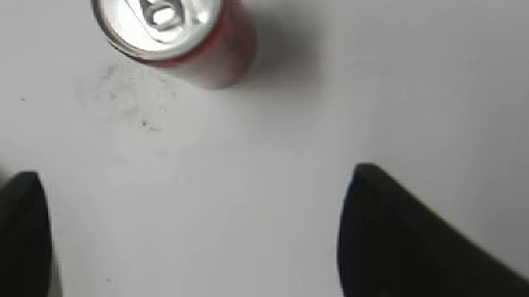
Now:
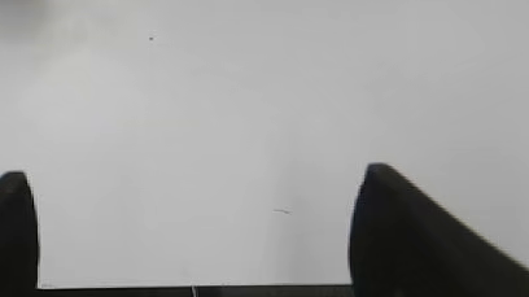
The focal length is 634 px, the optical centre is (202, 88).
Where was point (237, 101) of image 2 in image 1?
out of view
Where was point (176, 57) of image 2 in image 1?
out of view
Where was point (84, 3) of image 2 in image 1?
out of view
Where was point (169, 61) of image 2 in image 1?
out of view
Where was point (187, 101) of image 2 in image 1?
out of view
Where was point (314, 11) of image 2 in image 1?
out of view
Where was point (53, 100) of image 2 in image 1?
out of view
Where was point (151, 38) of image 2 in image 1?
out of view
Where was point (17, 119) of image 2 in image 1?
out of view
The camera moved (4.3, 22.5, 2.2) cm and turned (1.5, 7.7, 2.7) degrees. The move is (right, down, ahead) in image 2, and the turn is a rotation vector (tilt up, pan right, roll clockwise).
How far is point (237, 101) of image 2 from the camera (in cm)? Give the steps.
In image 1: out of view, so can't triangulate
Estimated depth ~ 32.8 cm
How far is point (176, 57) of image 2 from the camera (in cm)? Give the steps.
In image 1: out of view, so can't triangulate
Estimated depth ~ 33.1 cm
